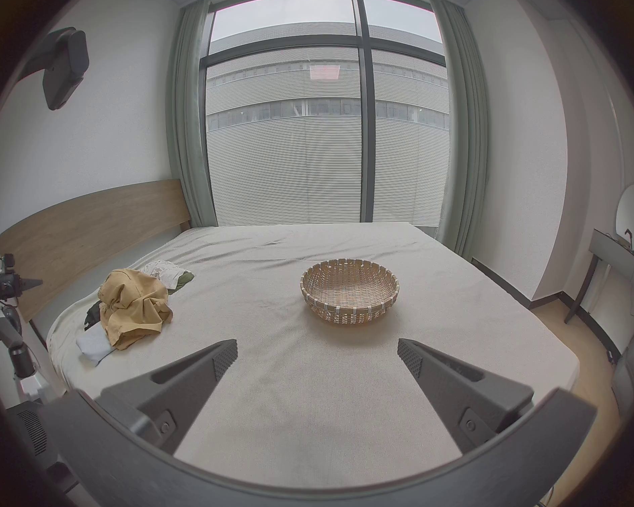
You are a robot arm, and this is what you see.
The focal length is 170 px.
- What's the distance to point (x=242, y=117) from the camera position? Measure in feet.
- ~3.9 ft.
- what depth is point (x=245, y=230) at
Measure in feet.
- ~4.1 ft.
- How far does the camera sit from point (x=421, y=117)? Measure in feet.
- ~3.5 ft.
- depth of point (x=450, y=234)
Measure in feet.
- ~4.2 ft.
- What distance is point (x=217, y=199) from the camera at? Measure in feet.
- ~4.7 ft.
